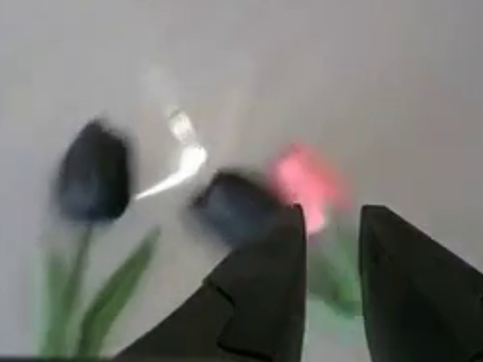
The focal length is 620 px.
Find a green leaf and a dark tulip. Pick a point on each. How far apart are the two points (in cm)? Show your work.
Green leaf: at (110, 303), depth ≈ 29.0 cm
Dark tulip: at (92, 175), depth ≈ 27.5 cm
Difference in the image plane ≈ 6.1 cm
Depth difference = 29.0 - 27.5 = 1.5 cm
Total distance = sqrt(difference in the image plane^2 + depth difference^2) = sqrt(6.1^2 + 1.5^2) = 6.3 cm
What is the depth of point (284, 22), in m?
0.37
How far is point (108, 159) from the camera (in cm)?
28.0
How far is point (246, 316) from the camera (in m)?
0.07
